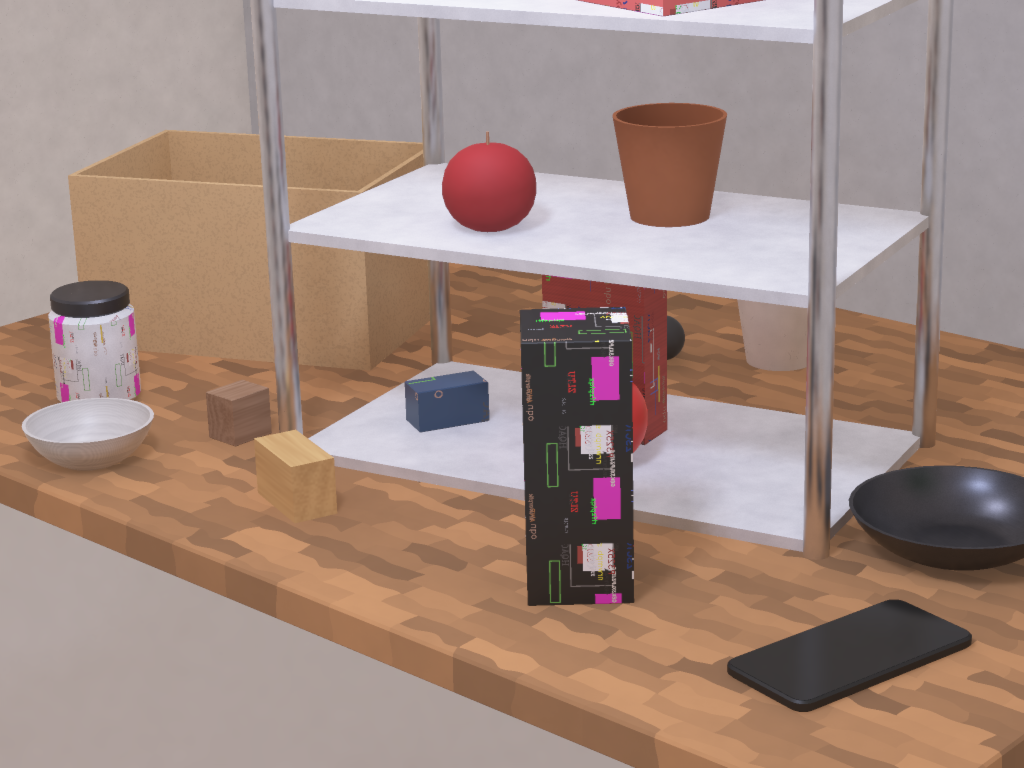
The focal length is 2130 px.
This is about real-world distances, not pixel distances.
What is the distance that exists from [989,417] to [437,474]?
483 millimetres

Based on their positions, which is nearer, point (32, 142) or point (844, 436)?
point (844, 436)

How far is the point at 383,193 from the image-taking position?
71.36 inches

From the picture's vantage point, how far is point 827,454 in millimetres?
1531

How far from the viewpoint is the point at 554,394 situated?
1.443 m

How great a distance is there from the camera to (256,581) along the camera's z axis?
1559 millimetres

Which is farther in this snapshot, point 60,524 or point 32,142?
point 32,142

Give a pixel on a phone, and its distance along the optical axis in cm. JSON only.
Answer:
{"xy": [848, 654], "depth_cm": 139.5}

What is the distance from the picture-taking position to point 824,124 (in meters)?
1.450

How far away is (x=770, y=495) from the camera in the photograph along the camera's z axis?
5.412ft

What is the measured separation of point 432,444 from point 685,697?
471mm

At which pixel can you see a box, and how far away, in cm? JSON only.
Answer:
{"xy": [447, 401], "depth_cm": 180.0}

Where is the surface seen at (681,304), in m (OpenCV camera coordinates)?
(0.171, -0.080, 2.152)

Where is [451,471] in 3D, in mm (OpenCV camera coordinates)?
(-49, 70, 1715)

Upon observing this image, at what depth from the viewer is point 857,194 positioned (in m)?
4.163

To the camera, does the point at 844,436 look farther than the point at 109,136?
No

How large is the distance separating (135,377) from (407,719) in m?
1.394

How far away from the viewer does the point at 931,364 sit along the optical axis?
1.737 meters

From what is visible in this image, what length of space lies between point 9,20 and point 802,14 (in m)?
3.595
